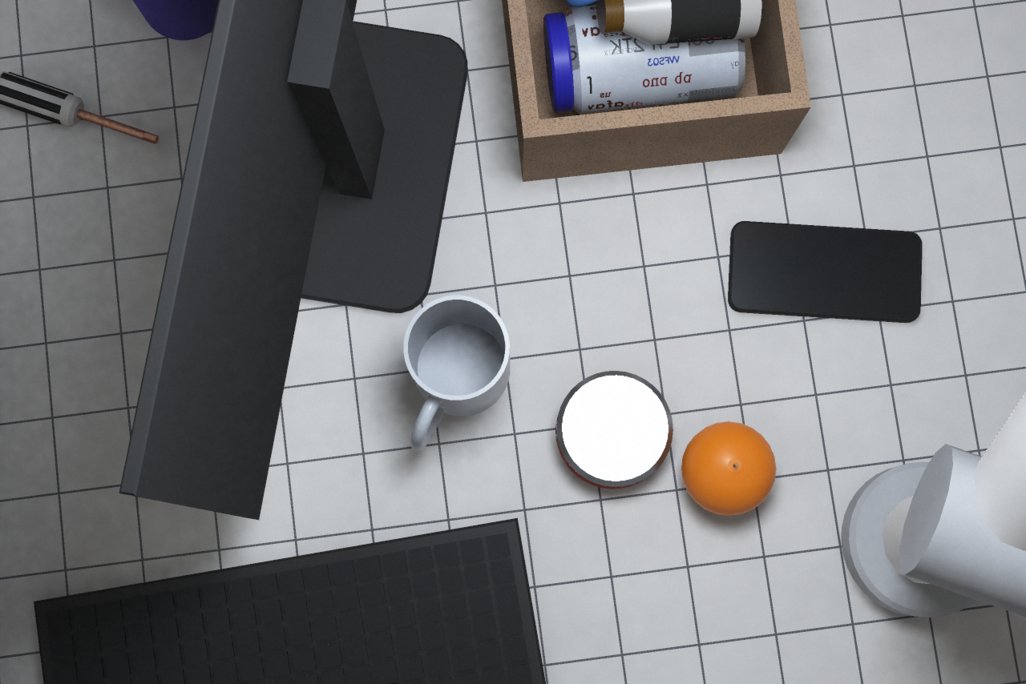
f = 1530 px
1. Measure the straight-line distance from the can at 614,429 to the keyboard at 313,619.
around 25.9 cm
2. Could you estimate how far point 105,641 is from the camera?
around 110.5 cm
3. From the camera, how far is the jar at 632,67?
around 110.6 cm
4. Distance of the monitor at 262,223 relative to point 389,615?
around 34.8 cm
